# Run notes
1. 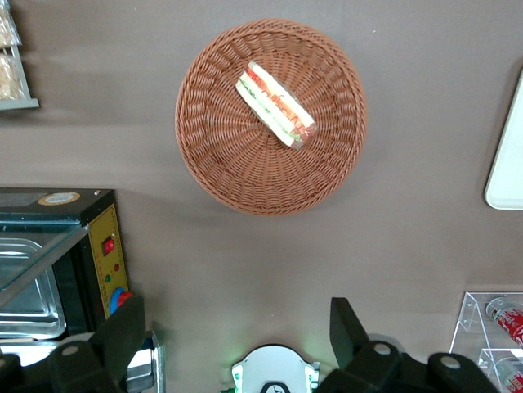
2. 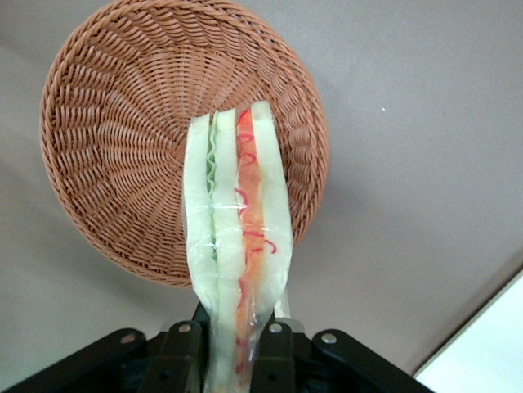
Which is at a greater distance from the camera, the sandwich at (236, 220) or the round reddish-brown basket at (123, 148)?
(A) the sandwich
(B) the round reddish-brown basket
B

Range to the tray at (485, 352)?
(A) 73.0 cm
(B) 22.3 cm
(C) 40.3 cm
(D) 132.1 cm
C

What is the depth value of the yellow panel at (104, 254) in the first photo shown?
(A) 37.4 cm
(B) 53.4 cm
B

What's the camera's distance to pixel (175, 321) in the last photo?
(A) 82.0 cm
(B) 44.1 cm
B

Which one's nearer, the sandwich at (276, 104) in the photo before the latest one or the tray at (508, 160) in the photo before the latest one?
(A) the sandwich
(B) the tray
A

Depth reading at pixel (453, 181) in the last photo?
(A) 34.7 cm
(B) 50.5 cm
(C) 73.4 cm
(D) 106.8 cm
A

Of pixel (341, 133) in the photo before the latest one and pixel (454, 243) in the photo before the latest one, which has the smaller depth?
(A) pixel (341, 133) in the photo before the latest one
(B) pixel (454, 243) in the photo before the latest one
A

